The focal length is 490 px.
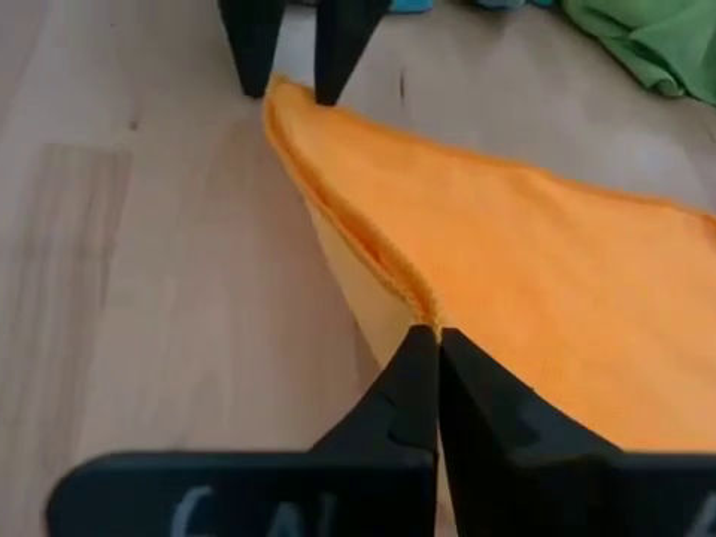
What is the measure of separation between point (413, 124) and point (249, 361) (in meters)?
0.167

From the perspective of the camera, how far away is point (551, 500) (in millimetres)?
41

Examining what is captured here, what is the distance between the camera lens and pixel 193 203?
0.217 m

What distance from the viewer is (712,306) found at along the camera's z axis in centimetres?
26.2

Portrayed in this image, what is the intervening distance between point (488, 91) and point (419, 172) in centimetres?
10.5

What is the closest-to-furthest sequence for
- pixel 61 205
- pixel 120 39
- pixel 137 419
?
pixel 137 419 < pixel 61 205 < pixel 120 39

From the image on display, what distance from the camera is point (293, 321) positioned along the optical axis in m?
0.201

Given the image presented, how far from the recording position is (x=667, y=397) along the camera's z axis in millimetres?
223

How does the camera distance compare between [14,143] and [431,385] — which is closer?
[431,385]

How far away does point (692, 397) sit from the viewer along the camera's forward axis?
8.92 inches

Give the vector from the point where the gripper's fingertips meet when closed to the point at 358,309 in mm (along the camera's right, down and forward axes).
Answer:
(-18, 0, 100)

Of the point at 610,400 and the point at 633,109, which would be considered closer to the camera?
the point at 610,400

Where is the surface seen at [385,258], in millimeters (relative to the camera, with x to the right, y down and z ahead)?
(12, -4, 208)

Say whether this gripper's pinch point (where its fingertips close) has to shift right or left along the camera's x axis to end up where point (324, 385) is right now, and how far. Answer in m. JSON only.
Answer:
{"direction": "left", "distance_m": 0.032}

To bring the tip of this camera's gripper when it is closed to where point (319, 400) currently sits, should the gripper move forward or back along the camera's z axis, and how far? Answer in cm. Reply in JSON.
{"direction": "forward", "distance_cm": 8.0}

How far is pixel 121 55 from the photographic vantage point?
0.248 metres

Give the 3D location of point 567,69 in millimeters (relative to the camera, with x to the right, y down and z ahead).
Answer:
(161, -153, 356)

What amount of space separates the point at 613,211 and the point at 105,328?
27.2 cm

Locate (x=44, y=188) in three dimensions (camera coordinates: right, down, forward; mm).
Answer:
(-126, -32, 203)

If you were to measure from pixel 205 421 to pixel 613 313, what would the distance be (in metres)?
0.201

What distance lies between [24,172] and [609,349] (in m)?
0.272

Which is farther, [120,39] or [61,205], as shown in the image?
[120,39]

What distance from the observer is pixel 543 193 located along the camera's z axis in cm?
26.9

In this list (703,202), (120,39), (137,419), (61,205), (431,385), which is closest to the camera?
(431,385)

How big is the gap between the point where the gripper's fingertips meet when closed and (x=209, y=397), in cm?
10.5

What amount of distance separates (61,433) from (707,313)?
0.311 metres

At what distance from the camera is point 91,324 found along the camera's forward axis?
18.2 centimetres
